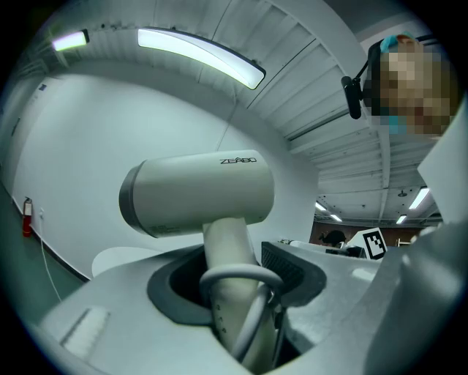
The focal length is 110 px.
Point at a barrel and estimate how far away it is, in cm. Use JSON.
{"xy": [197, 194], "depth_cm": 9.0}
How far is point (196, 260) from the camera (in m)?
0.082
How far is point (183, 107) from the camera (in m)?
0.936
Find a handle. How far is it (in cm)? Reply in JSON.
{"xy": [228, 256], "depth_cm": 7.6}
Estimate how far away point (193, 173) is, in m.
0.093
